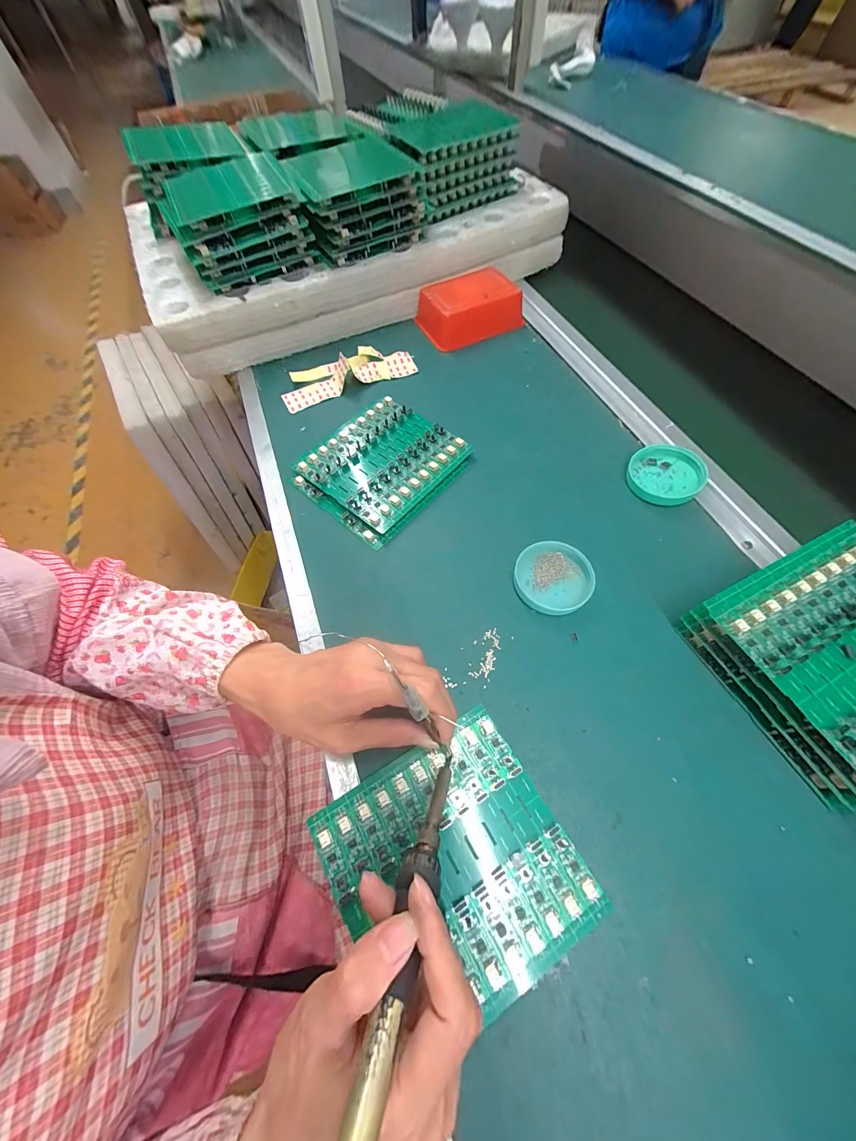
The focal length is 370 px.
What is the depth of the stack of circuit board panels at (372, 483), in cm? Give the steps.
Opposite edges: (338, 520), (438, 424)
Actual size ≈ 14.4 cm
Apparent size = sqrt((438 - 338)^2 + (520 - 424)^2) = 139 px
Distance from the camera = focal length * actual size / apparent size = 370 * 14.4 / 139 = 38.3 cm
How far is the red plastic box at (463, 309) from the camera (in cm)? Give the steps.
Opposite edges: (417, 326), (521, 291)
Actual size ≈ 14.4 cm
Apparent size = sqrt((521 - 417)^2 + (326 - 291)^2) = 110 px
Distance from the camera = focal length * actual size / apparent size = 370 * 14.4 / 110 = 48.4 cm
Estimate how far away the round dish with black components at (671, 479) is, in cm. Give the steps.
Opposite edges: (625, 475), (708, 475)
Actual size ≈ 8.1 cm
Apparent size = 708 - 625 = 83 px
Distance from the camera = focal length * actual size / apparent size = 370 * 8.1 / 83 = 36.1 cm
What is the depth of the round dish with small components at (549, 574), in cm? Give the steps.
Opposite edges: (513, 578), (595, 578)
Actual size ≈ 7.0 cm
Apparent size = 595 - 513 = 82 px
Distance from the camera = focal length * actual size / apparent size = 370 * 7.0 / 82 = 31.6 cm
